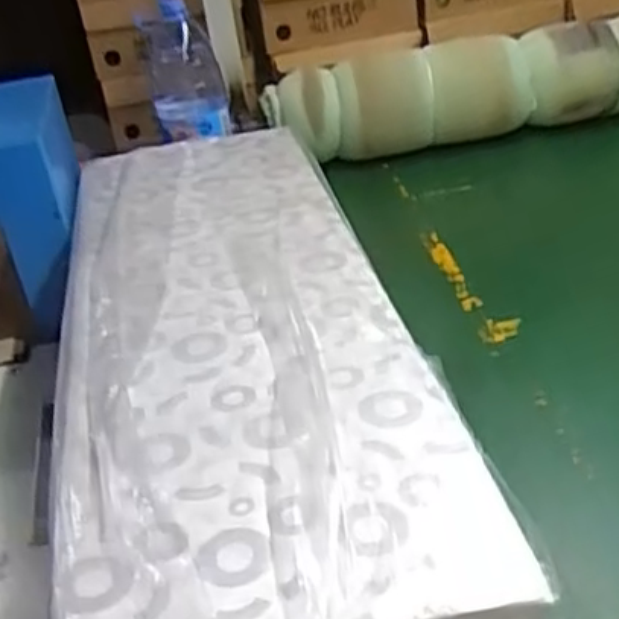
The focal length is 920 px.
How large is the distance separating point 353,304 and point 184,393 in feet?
0.609

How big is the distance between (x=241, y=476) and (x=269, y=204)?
46.2 cm

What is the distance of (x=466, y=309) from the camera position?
3.307 ft

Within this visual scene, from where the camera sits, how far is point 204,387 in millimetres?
734

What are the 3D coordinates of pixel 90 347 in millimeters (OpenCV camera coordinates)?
(-192, 34, 811)

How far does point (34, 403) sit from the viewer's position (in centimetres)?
101.9

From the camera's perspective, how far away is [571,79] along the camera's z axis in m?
1.399

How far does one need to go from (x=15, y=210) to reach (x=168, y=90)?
347 millimetres

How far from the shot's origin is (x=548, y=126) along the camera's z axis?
1439 mm

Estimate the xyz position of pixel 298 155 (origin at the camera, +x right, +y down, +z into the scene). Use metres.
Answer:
(-0.013, -0.192, 1.167)

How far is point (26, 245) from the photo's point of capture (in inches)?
42.26

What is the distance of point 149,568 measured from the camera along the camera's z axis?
566 mm

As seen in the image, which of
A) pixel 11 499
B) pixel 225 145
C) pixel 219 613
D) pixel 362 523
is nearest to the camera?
pixel 219 613

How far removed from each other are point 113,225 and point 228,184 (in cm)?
14.3

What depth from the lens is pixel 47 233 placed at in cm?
105.7

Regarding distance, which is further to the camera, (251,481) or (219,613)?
(251,481)

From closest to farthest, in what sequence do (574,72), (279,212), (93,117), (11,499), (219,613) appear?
1. (219,613)
2. (11,499)
3. (279,212)
4. (574,72)
5. (93,117)

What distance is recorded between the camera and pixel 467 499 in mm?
601

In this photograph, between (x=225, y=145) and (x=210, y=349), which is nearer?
(x=210, y=349)

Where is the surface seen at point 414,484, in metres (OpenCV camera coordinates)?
(0.071, 0.118, 0.617)

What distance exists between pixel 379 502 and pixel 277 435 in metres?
0.101

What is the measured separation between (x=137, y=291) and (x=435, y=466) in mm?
385

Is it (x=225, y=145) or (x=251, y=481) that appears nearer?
(x=251, y=481)
